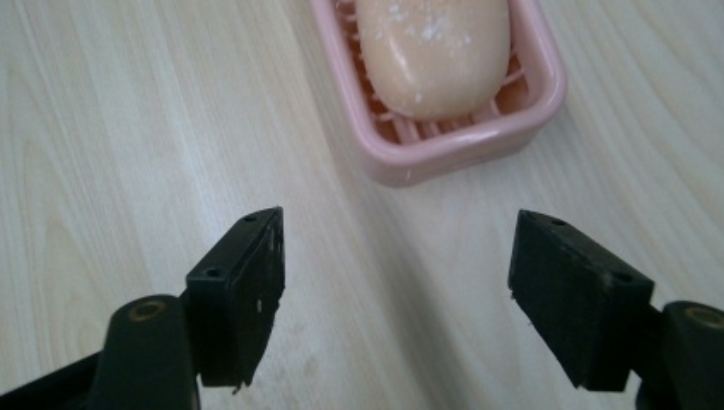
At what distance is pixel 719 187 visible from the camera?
0.532 feet

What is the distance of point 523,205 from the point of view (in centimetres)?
16.6

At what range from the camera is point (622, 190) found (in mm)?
164

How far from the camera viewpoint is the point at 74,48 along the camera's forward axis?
18.9 cm

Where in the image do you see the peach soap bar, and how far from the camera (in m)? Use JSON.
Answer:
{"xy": [434, 52], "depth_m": 0.132}

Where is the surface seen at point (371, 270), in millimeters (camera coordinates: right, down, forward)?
(4, 29, 165)

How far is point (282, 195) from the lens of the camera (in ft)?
0.563

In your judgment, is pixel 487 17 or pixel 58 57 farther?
pixel 58 57

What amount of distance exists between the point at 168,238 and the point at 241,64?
0.299 ft

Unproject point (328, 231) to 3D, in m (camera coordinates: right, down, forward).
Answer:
(-0.015, 0.012, 0.168)

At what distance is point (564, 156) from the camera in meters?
0.168

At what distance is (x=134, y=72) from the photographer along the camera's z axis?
18.5 cm

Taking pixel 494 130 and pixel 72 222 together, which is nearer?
pixel 494 130

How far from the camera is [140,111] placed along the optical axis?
0.597ft

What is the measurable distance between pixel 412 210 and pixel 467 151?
0.128ft

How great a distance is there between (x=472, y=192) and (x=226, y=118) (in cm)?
12.1

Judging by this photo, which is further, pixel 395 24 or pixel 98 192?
pixel 98 192

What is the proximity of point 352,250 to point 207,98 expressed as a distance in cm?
10.3
